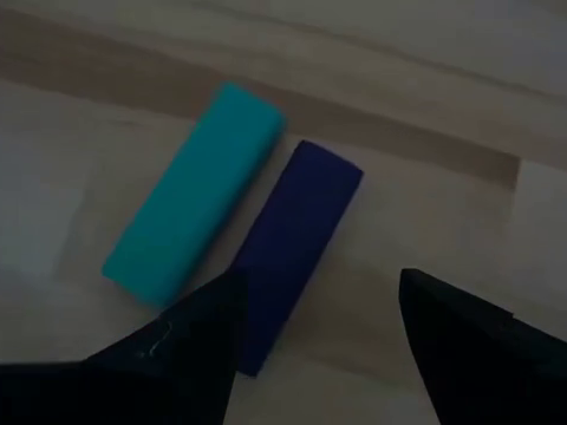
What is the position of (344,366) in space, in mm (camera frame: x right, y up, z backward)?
(21, -52, -129)

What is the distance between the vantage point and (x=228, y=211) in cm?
12.6

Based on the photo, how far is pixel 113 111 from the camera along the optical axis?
5.63 inches

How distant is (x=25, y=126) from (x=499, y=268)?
180mm

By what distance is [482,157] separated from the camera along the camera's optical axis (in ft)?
0.455

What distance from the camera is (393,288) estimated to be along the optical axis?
133 mm

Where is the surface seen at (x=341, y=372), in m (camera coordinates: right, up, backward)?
(0.020, -0.054, -0.129)

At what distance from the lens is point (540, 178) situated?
13.7 centimetres

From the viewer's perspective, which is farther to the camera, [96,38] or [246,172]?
[96,38]

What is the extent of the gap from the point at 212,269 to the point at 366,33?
10.6 centimetres

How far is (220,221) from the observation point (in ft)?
0.407

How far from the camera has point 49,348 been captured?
0.431 ft

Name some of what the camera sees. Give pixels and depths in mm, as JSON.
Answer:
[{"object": "cyan block", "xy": [195, 194], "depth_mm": 124}, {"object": "dark purple block", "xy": [291, 253], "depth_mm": 119}]

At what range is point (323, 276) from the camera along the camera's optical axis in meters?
0.134

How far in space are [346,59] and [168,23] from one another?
7.0cm

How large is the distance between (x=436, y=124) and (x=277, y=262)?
0.079 m
